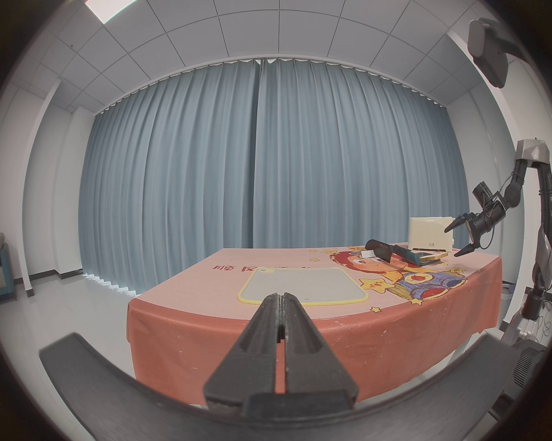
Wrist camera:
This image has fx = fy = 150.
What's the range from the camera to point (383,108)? 124 centimetres from the camera.
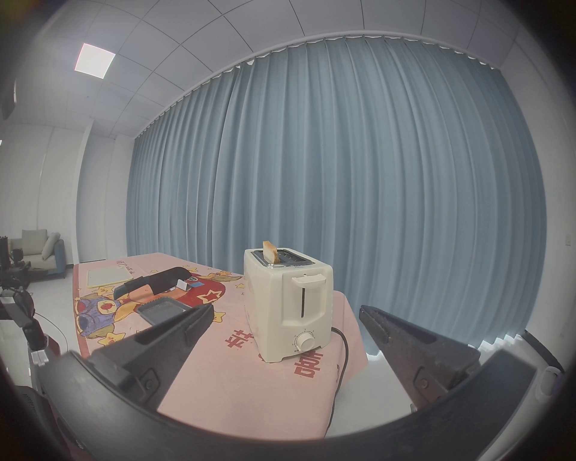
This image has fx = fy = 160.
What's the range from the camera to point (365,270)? 91 centimetres from the camera.
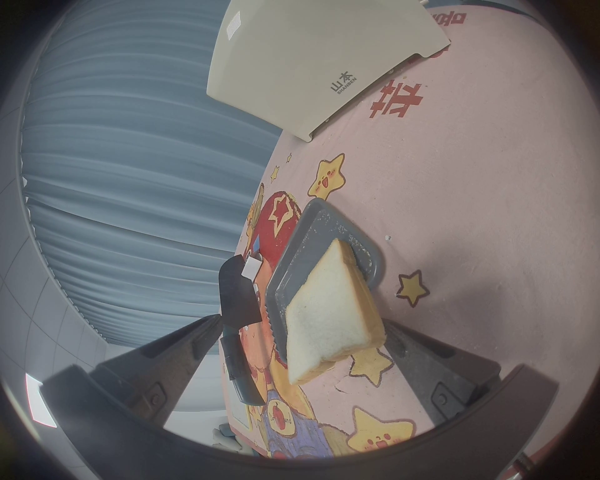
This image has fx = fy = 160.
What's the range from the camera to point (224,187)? 86 centimetres from the camera.
